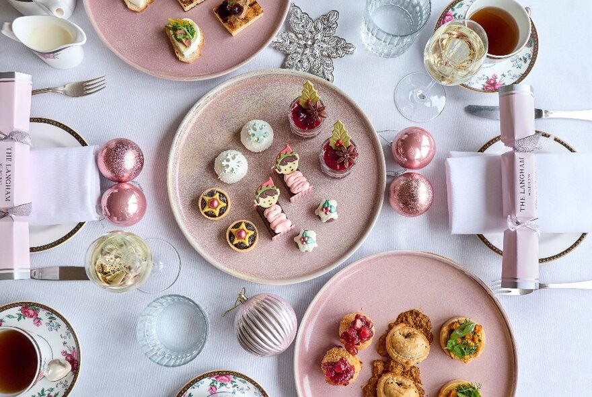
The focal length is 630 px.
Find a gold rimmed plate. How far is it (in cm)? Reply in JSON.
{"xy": [52, 140], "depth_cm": 82.4}
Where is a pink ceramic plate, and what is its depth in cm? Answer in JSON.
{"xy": [224, 136], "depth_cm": 84.4}
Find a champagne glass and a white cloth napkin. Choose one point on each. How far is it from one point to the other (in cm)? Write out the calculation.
Champagne glass: at (442, 69), depth ≈ 79.9 cm
White cloth napkin: at (64, 185), depth ≈ 80.1 cm
Difference across the image ≈ 50.0 cm
Depth difference = 80.1 − 79.9 = 0.2 cm
Distance = √(difference across the image² + depth difference²) = √(50.0² + 0.2²) = 50.0 cm
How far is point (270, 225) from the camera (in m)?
0.82
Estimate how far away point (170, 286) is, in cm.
82.8
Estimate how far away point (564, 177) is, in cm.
83.6
